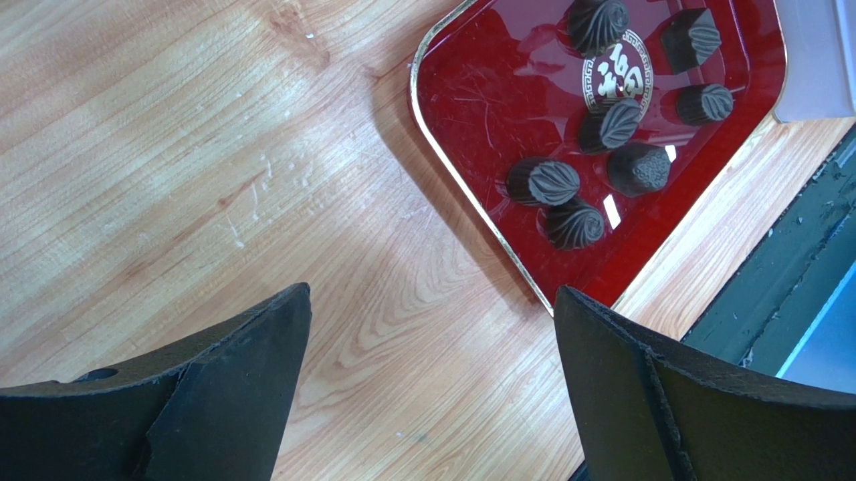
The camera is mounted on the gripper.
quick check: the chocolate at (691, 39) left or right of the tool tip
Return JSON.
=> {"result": "right"}
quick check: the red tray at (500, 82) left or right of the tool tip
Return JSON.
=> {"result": "right"}
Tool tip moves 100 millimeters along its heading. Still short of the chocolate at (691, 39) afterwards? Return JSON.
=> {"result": true}
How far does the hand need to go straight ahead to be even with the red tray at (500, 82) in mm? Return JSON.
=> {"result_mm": 106}
